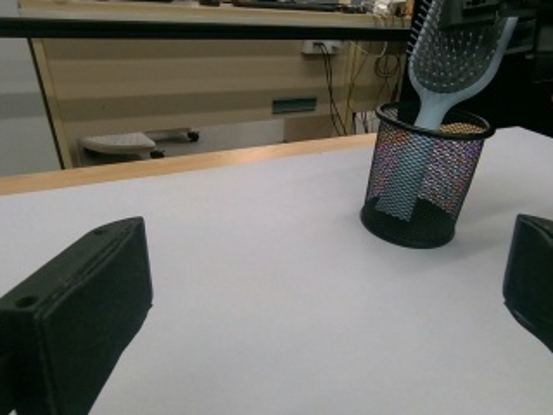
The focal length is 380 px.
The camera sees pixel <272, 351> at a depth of 0.21 m.
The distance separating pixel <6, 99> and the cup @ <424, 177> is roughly 1.29 m.
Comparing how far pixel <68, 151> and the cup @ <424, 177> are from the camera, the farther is pixel <68, 151>.
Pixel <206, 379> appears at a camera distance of 0.19 m.
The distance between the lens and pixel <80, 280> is 0.07 m.
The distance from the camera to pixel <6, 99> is 1.13 m.
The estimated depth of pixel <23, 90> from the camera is 1.14 m.
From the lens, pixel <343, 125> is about 1.72 m away.
